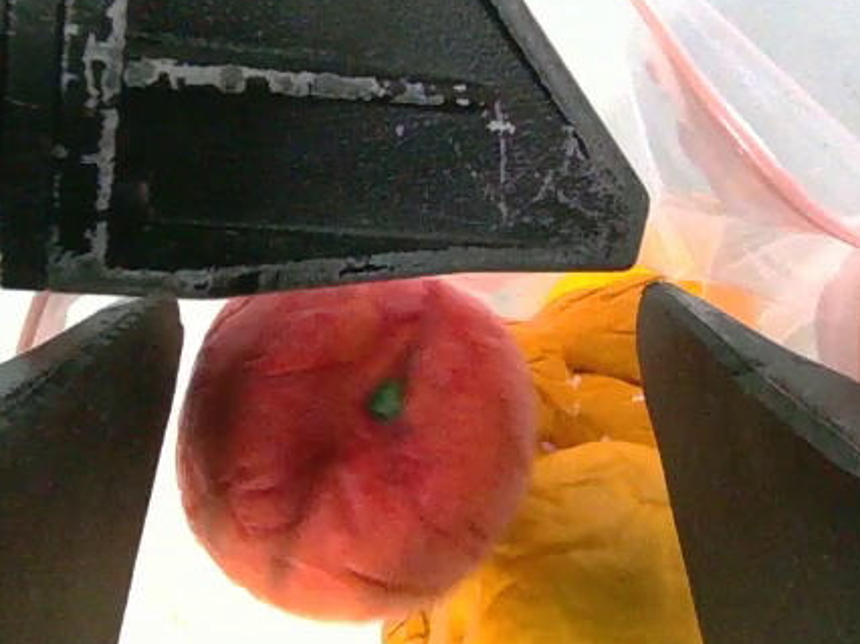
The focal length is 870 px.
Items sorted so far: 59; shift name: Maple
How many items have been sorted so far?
59 items
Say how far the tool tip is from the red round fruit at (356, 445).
1.0 inches
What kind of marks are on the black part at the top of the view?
It has pale, scuffed-looking streaks and scratches along its ridges and edges.
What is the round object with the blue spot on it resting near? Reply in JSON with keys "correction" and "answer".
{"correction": "the spot on the round object is green, not blue", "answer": "crumpled yellow-orange material"}
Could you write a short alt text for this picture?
A wrinkled, round red object sits between dark gripper fingers, beside crumpled yellow-orange material.
